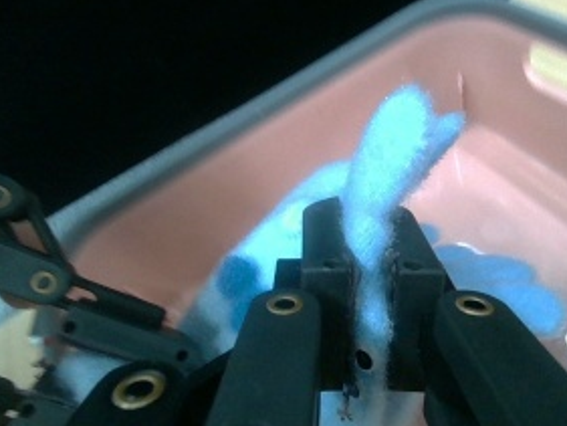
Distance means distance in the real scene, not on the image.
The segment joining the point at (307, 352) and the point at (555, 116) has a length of 21.9 centimeters.
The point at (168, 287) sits 26.9 centimeters from the camera.
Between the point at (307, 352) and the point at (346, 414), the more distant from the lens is the point at (346, 414).
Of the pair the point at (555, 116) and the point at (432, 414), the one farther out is the point at (555, 116).
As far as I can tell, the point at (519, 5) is 21.4 centimeters from the camera.
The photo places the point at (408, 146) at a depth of 9.2 centimeters.
